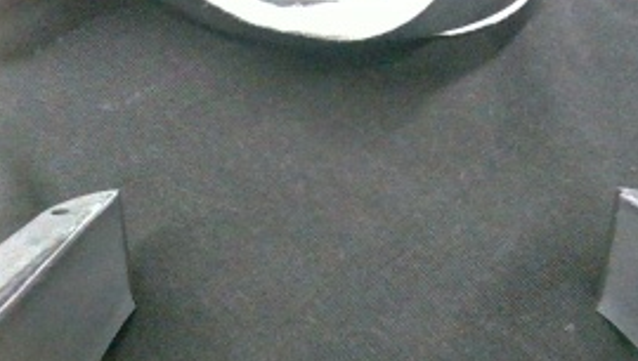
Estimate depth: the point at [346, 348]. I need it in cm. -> 8.9 cm
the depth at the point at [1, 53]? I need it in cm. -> 13.4 cm
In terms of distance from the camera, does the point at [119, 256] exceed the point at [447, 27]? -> No
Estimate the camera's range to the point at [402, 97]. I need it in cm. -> 12.4 cm
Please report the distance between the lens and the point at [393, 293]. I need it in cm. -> 9.4 cm
